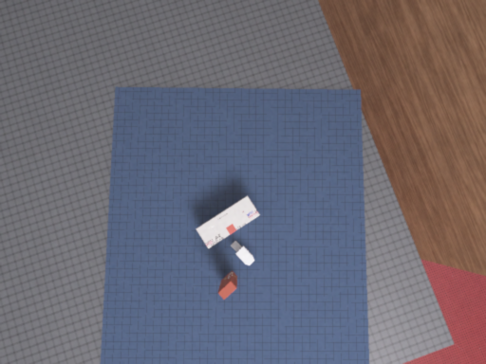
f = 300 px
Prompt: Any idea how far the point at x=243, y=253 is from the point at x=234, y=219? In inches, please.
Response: 2.5 inches

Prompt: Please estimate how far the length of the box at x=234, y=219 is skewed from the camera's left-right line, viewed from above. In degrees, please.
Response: 33°

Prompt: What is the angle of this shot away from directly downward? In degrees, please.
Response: 6°

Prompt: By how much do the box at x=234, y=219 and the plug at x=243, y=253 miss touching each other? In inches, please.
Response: 0.6 inches

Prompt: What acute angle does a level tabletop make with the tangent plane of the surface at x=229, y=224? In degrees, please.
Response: 0°

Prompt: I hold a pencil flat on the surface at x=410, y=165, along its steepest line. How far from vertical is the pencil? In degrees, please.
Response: 0°

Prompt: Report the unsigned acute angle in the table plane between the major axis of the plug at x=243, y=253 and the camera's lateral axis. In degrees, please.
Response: 46°

